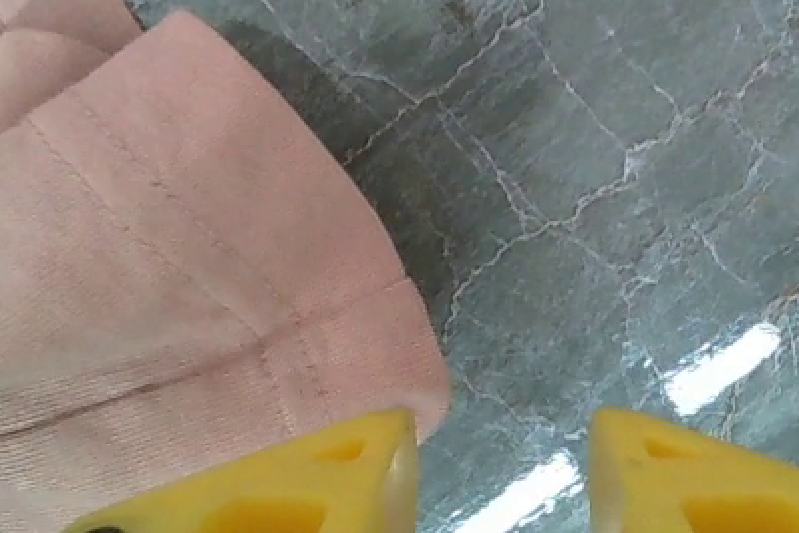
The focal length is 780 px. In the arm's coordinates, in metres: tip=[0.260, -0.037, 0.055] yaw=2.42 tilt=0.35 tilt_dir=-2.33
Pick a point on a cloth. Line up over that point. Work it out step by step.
Cloth: pixel (130, 283)
Spot straight below the gripper: (501, 324)
Gap right in the picture ≈ -0.052 m
Gap up in the picture ≈ 0.015 m
Picture right, in the arm's axes = (cos(yaw), sin(yaw)) = (cos(2.42), sin(2.42)) = (-0.751, 0.661)
Picture up, in the arm's axes = (-sin(yaw), cos(yaw)) = (-0.661, -0.751)
Move = gap right × picture right + gap up × picture up = -0.052 × (-0.751, 0.661) + 0.015 × (-0.661, -0.751) = (0.029, -0.046) m
New position = tip + move = (0.260, -0.037) + (0.029, -0.046) = (0.289, -0.083) m
Length of the move = √(0.029² + (-0.046)²) = 0.054 m
Lined up before the move (within 0.02 m)? 0.054 ≥ 0.02, so no
